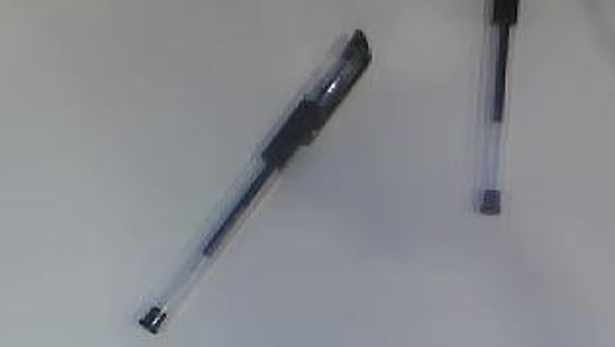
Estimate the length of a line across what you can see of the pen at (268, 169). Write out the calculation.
Actual size ≈ 14.9 cm
Edge pixels: (144, 329), (367, 42)
Size in the image = √((367 - 144)² + (329 - 42)²) = 363 px
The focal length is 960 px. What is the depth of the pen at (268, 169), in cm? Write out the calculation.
Distance from the camera = focal length × actual size / size in the image = 960 × 14.9 / 363 = 39.4 cm
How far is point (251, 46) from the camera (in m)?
0.397
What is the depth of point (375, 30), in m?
0.405
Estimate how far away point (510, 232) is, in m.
0.397
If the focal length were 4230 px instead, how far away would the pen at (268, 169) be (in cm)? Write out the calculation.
Distance from the camera = focal length × actual size / size in the image = 4230 × 14.9 / 363 = 173.6 cm
